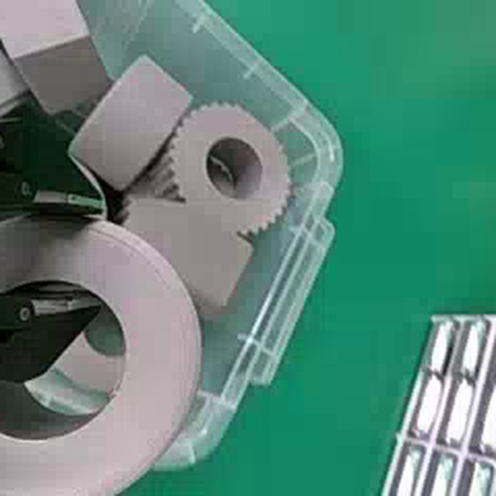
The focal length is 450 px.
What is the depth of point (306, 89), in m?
0.547
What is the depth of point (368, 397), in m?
0.532
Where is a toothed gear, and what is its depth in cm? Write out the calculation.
Location: (222, 166)
Edges: (172, 140), (289, 193)
Size in the image = sqrt((289 - 172)^2 + (193 - 140)^2) = 128 px
Physical size ≈ 10.3 cm
Depth = focal length * physical size / size in the image = 450 * 10.3 / 128 = 36.2 cm
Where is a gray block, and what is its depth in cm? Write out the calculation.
Location: (207, 253)
Edges: (158, 202), (235, 291)
Size in the image = sqrt((235 - 158)^2 + (291 - 202)^2) = 118 px
Physical size ≈ 7.8 cm
Depth = focal length * physical size / size in the image = 450 * 7.8 / 118 = 29.7 cm
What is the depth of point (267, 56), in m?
0.523
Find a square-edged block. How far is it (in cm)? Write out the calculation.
Location: (131, 122)
Edges: (95, 170), (170, 74)
Size in the image = sqrt((170 - 95)^2 + (170 - 74)^2) = 122 px
Physical size ≈ 9.2 cm
Depth = focal length * physical size / size in the image = 450 * 9.2 / 122 = 33.9 cm
